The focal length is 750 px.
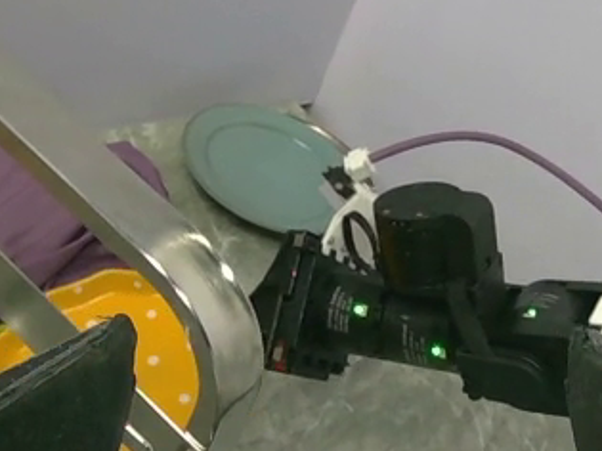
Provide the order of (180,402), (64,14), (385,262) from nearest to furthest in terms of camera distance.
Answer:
1. (385,262)
2. (180,402)
3. (64,14)

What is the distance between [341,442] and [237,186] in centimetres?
32.1

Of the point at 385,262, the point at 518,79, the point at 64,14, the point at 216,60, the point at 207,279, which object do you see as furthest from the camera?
the point at 216,60

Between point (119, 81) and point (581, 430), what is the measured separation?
78.7 centimetres

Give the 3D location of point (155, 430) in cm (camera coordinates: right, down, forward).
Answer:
(-4.2, 6.0, 22.1)

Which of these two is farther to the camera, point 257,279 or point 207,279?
point 257,279

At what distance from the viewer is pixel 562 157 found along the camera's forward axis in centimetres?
80.3

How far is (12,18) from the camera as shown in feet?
2.373

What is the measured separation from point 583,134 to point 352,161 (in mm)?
356

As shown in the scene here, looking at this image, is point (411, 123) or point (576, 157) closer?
point (576, 157)

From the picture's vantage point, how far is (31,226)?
2.235 ft

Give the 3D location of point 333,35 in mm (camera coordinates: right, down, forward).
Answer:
(45, -252, 1004)

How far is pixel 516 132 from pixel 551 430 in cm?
33.5

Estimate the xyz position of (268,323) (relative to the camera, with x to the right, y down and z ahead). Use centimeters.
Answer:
(-2.2, 6.9, 52.4)

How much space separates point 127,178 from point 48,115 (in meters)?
0.031

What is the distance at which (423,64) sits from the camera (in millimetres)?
922

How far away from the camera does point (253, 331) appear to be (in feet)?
0.696

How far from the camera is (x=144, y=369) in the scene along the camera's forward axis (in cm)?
58.0

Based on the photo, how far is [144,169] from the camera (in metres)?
0.756

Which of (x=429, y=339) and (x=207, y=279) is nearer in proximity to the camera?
(x=207, y=279)

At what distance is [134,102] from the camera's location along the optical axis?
2.906 feet

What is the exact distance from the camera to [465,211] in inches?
16.92

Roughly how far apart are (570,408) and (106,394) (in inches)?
3.44
